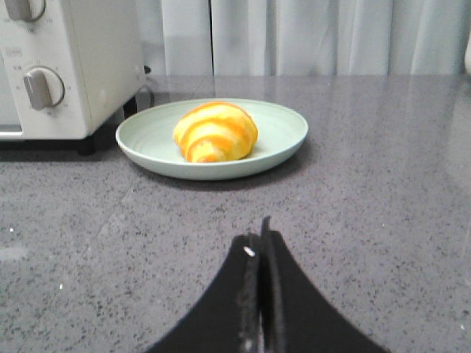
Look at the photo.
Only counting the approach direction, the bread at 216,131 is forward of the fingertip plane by 239 millimeters.
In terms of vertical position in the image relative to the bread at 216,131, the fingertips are further down.
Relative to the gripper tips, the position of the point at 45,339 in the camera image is lower.
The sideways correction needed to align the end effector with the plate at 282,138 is 29 millimeters right.
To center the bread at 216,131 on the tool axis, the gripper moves 36 millimeters left and 31 millimeters down.
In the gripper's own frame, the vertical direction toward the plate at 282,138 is down.
